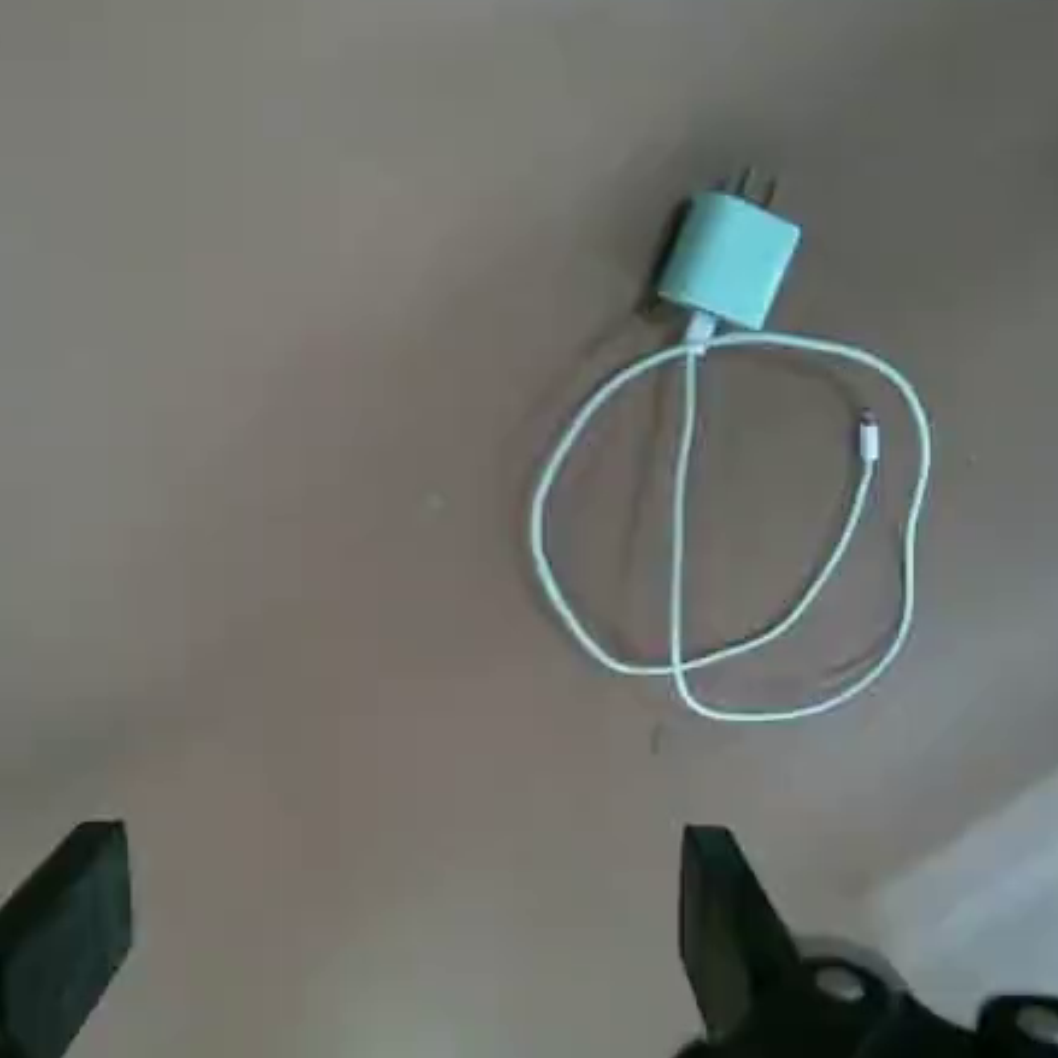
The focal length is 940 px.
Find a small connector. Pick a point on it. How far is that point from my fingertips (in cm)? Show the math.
Where the fingertips would meet: at (410, 839), depth ≈ 15.6 cm
Small connector: at (731, 251), depth ≈ 36.0 cm
Forward = object depth − fingertip depth = 36.0 − 15.6 = 20.4 cm
Right of the fingertips ≈ 11.3 cm
Down from the fingertips ≈ -16.1 cm
Straight-line distance = √(forward² + right² + down²) = √(20.4² + 11.3² + (-16.1)²) = 28.3 cm
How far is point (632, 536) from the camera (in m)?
0.42
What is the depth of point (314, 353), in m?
0.36
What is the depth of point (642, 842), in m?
0.48
